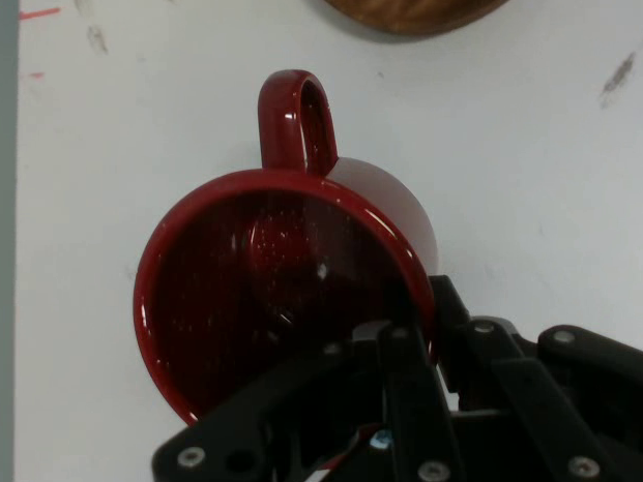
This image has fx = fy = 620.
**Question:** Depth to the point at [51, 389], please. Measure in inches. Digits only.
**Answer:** 14.4

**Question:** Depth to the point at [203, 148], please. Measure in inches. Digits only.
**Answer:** 12.9

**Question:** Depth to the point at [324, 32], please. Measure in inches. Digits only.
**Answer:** 12.2

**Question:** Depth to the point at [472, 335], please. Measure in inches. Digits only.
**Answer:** 5.9

